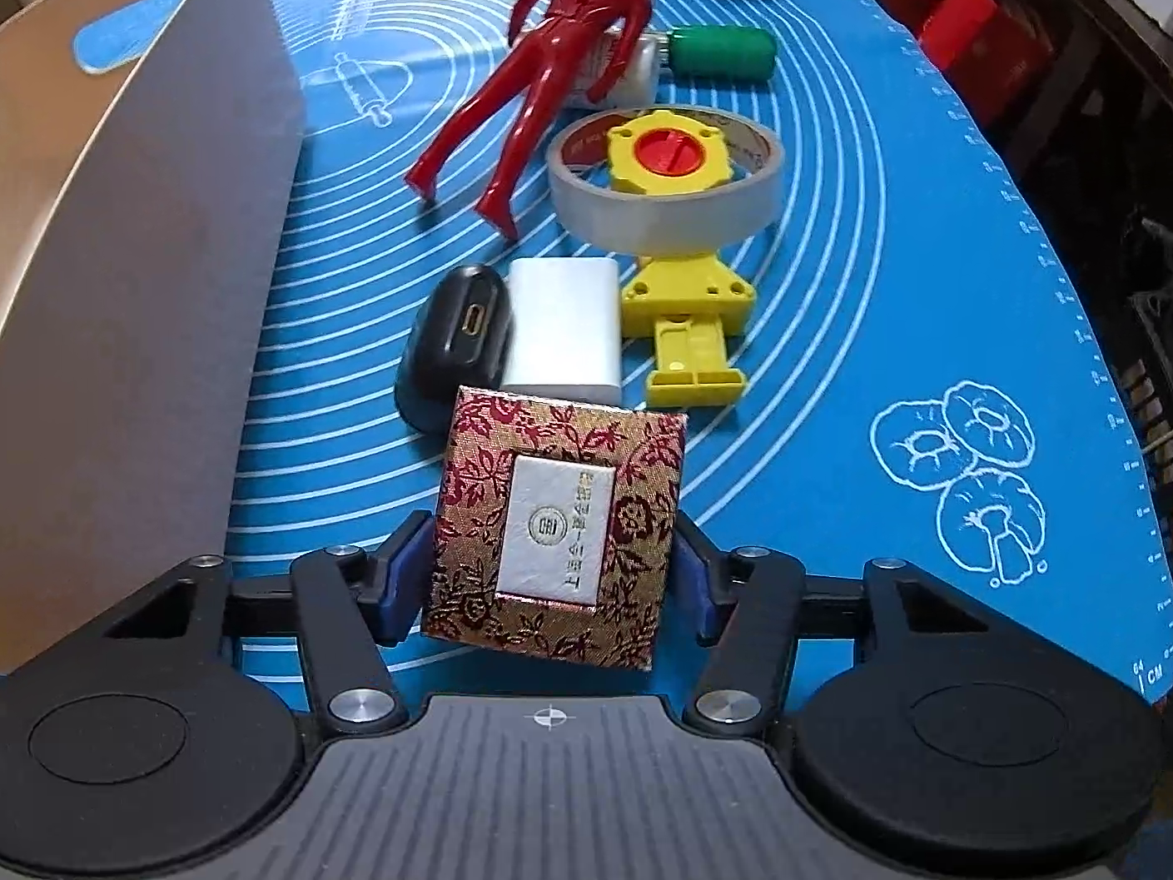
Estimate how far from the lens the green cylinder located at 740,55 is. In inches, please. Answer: About 9.8in.
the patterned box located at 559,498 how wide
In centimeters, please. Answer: I'd say 4.7cm.
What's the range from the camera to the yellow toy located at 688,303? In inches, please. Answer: Somewhere near 7.2in.
